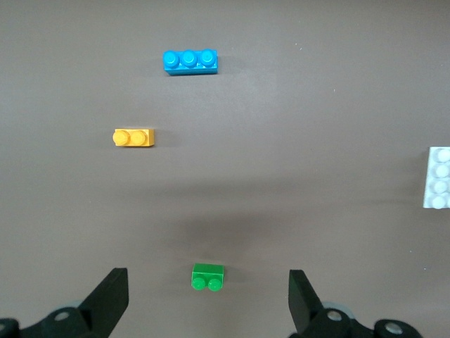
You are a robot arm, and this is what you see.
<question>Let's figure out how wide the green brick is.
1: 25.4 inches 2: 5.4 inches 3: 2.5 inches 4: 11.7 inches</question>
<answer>3</answer>
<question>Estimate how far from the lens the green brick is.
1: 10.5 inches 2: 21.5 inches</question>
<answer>2</answer>
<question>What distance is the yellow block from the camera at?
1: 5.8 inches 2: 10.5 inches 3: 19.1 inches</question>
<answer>3</answer>
